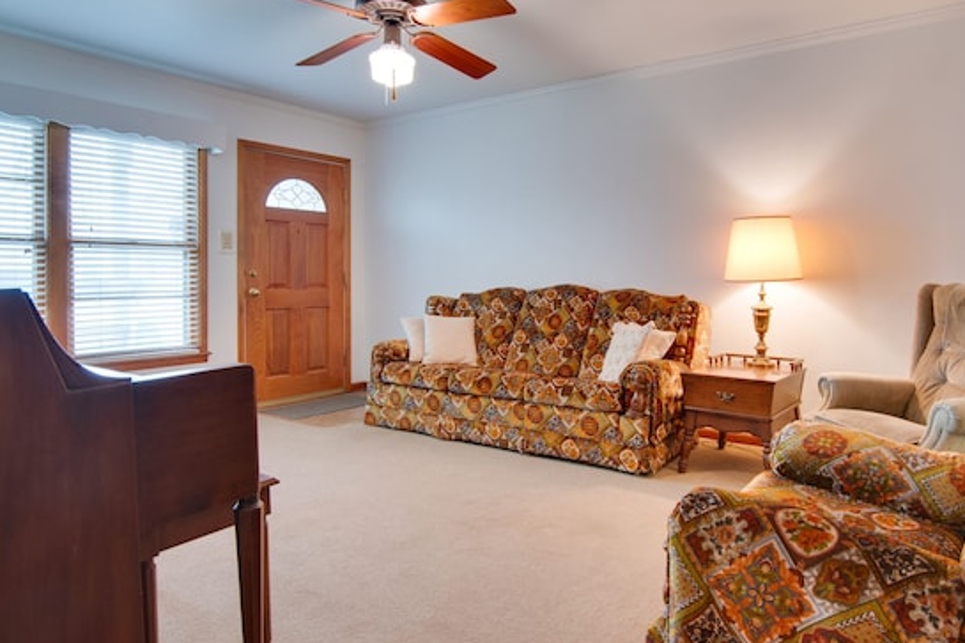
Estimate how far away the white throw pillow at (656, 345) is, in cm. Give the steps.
Edge pixels: (636, 361), (675, 333)
Physical size ≈ 28.7 cm
Size in pixels = sqrt((675 - 636)^2 + (361 - 333)^2) = 48 px
Focal length ≈ 660 px
Distance from the camera = focal length * physical size / size in pixels = 660 * 28.7 / 48 = 394.6 cm
